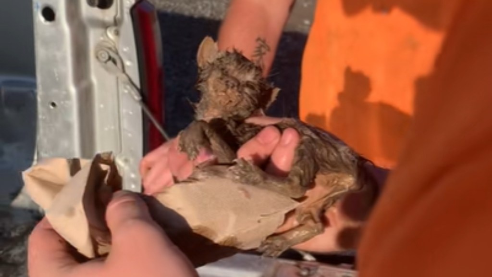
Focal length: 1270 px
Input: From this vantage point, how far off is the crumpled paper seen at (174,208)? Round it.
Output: 39 in
